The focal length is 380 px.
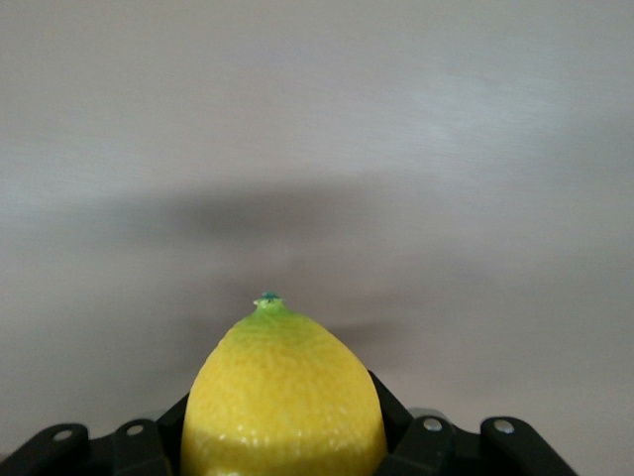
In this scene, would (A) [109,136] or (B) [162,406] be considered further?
(B) [162,406]

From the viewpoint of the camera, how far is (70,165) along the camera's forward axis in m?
0.215

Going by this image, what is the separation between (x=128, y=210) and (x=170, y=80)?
7.6cm

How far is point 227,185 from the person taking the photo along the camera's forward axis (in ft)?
0.692

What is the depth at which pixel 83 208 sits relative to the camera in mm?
220

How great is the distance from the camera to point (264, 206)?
21.2 cm

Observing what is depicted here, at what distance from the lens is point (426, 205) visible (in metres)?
0.205

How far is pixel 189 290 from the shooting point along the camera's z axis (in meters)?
0.224

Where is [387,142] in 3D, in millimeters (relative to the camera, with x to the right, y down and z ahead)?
(36, -51, 200)

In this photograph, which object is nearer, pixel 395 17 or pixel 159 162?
pixel 395 17

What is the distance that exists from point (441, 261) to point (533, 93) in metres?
0.096

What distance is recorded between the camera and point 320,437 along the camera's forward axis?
3.69 inches

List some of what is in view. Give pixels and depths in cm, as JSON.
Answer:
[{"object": "yellow lemon", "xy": [283, 398], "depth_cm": 9.7}]

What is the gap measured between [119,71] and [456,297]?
22.0 centimetres

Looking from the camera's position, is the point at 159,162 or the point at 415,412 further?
the point at 159,162

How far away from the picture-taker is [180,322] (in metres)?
0.228

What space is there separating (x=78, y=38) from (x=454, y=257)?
0.233 m

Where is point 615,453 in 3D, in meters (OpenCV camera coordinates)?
(0.174, 0.126, 0.224)
